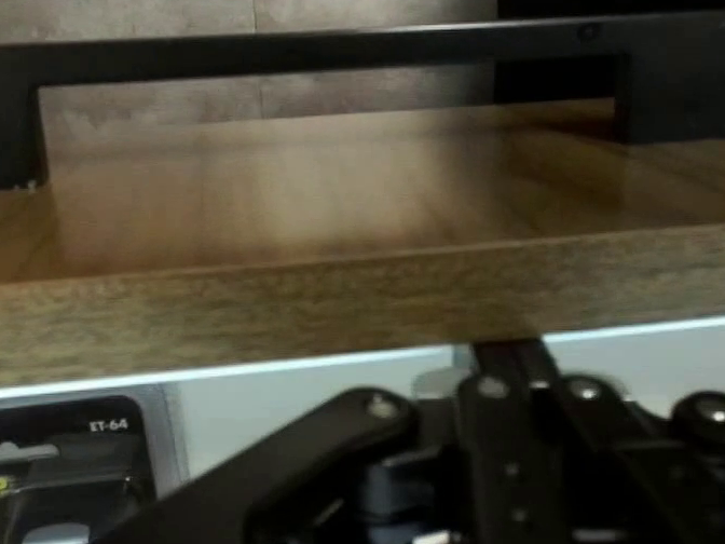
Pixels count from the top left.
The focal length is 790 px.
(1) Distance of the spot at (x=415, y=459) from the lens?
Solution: Roughly 121 millimetres from the viewpoint.
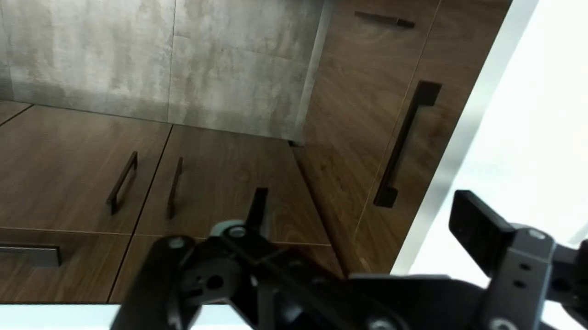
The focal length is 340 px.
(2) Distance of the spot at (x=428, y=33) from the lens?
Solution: Roughly 537 millimetres from the viewpoint.
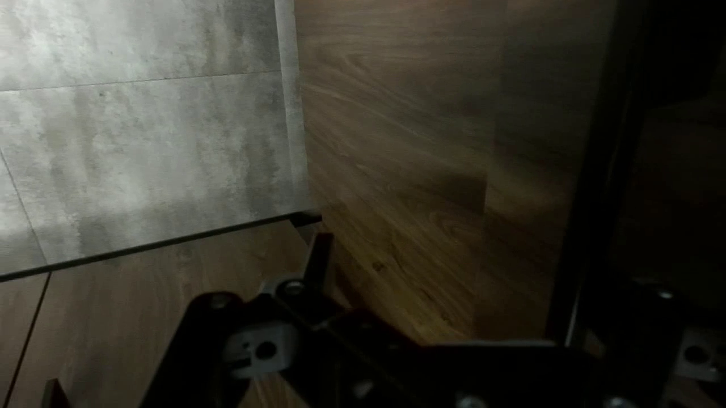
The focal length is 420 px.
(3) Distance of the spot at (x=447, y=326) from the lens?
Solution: Roughly 435 millimetres from the viewpoint.
